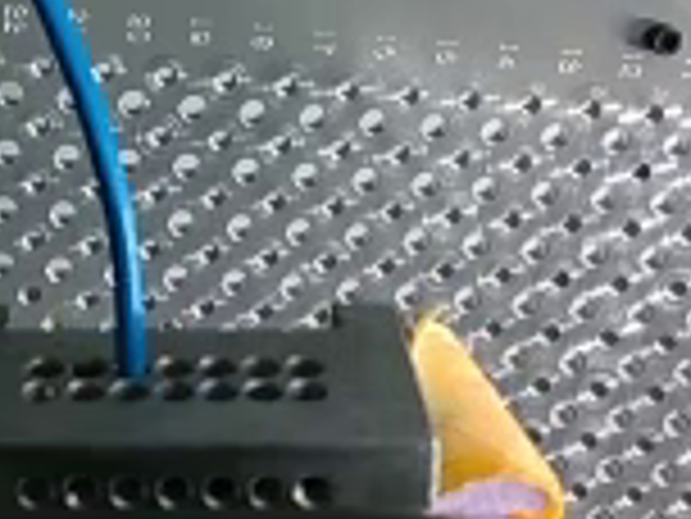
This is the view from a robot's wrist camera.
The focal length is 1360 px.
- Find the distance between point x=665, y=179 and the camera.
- About 47 centimetres.
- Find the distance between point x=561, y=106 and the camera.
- About 46 centimetres.
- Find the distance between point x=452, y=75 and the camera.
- About 45 centimetres.
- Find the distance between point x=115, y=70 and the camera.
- About 43 centimetres.
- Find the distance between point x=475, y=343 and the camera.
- About 49 centimetres.
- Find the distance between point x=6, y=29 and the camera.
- About 42 centimetres.
